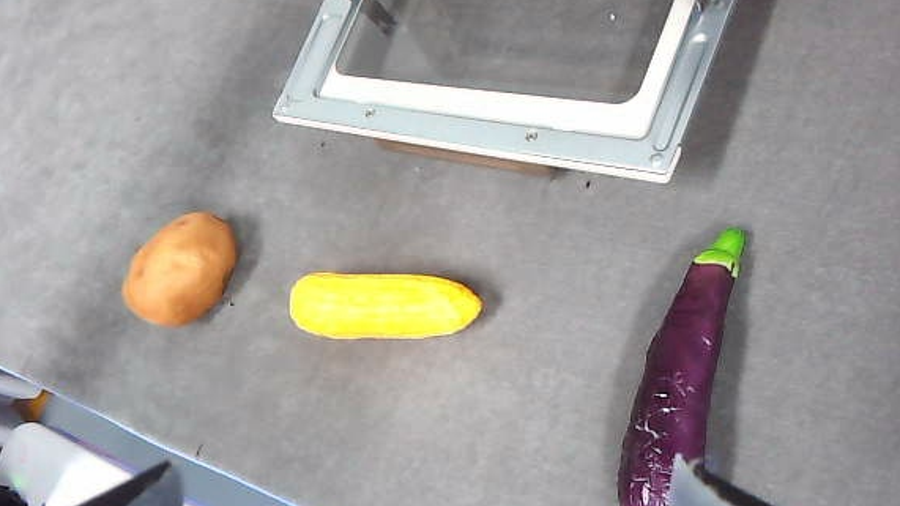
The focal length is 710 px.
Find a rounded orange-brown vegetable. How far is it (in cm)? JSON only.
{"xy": [180, 267], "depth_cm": 50.9}
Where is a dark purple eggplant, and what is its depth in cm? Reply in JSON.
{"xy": [680, 382], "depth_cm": 35.6}
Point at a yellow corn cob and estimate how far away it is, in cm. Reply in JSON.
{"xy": [385, 303], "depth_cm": 44.1}
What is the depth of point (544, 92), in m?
0.476
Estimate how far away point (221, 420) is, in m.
0.522
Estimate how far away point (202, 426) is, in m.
0.529
